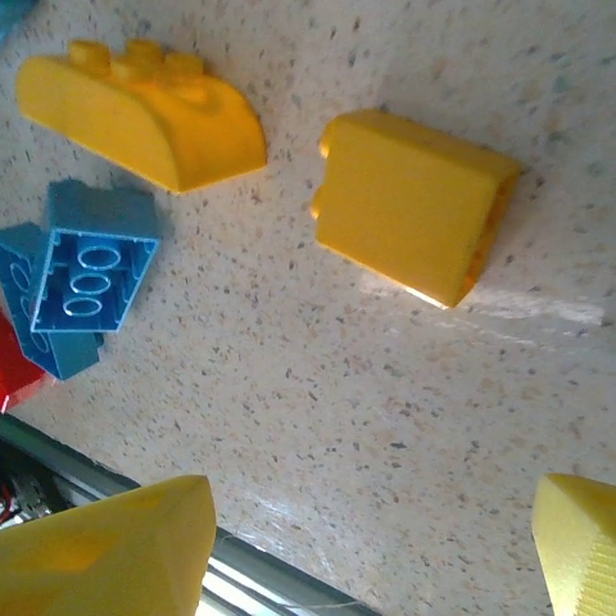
How wide do my fingers need to spread to hold the yellow lego at (x=145, y=108) (cm)? A rough figure will do.
=> 3 cm
Guess how far the yellow lego at (x=145, y=108) is from the lens. Answer in cm. A rough figure will do.
=> 11 cm
